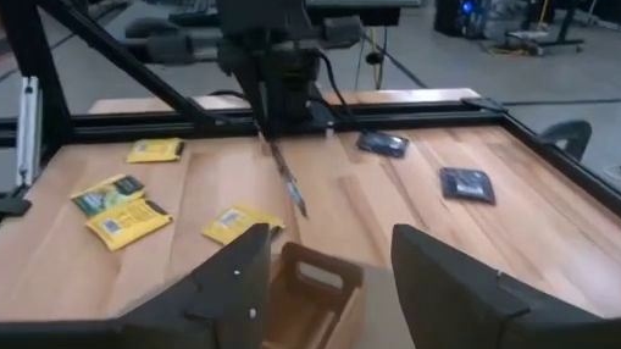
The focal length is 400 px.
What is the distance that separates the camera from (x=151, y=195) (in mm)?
487

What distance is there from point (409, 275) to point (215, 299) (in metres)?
0.050

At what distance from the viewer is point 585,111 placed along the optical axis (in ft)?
9.759

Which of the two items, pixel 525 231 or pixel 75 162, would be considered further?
pixel 75 162

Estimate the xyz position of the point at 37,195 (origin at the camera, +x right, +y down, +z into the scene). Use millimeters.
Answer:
(-341, 27, 480)

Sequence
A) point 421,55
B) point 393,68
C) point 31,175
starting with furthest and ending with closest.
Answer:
point 421,55 → point 393,68 → point 31,175

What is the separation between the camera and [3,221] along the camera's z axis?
0.437 meters

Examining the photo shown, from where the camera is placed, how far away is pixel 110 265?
0.387 meters

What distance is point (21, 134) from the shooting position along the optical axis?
51.1 cm

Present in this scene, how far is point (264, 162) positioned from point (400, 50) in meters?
4.079

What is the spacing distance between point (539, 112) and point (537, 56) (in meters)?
1.621

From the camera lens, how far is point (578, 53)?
4.326 m

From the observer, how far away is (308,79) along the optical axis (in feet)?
1.997

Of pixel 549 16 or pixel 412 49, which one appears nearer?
pixel 412 49

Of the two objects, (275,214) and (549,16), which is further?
(549,16)

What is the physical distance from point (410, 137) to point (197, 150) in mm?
340

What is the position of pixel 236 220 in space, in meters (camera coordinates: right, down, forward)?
(-0.084, 0.052, 0.445)

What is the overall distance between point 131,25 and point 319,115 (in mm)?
580

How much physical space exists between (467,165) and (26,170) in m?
0.607

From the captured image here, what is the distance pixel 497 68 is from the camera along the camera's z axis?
379.2cm

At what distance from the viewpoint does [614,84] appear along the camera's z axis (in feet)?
11.392

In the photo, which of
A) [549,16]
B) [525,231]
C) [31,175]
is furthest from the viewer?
[549,16]

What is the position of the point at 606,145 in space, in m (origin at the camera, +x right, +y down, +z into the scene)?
(1.855, -0.180, 2.515)
